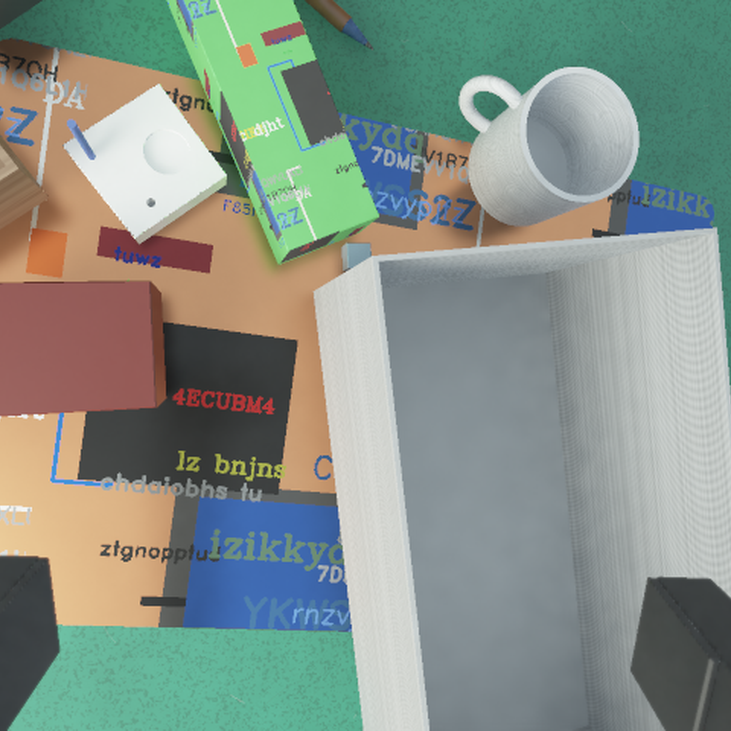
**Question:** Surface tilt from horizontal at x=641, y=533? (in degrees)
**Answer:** 90 degrees

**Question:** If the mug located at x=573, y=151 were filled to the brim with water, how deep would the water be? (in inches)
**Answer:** 3.0 inches

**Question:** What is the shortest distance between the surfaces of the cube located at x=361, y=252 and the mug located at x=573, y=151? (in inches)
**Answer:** 4.0 inches

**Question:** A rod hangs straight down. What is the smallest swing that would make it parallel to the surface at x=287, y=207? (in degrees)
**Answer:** 90 degrees

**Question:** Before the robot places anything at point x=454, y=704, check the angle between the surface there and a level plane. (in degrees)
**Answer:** 0 degrees

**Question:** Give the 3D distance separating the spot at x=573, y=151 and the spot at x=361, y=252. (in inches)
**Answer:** 7.7 inches

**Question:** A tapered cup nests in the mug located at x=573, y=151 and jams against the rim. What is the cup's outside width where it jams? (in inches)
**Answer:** 3.2 inches

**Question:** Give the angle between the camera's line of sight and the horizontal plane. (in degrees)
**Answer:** 75 degrees

